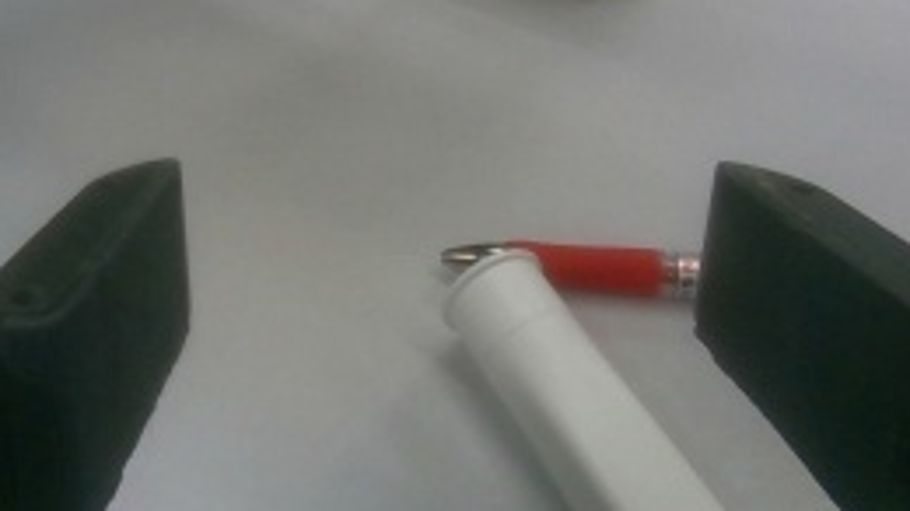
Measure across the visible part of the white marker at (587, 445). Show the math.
True size: about 2.4 cm
Endpoints: (548, 476), (642, 403)
Size in the image = sqrt((642 - 548)^2 + (476 - 403)^2) = 119 px
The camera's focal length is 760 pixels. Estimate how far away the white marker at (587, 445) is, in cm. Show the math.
Depth = focal length * true size / size in the image = 760 * 2.4 / 119 = 15.3 cm
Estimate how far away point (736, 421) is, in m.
0.17
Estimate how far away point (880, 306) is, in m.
0.07
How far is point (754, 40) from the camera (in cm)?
26.9
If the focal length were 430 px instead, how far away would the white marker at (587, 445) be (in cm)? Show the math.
Depth = focal length * true size / size in the image = 430 * 2.4 / 119 = 8.7 cm
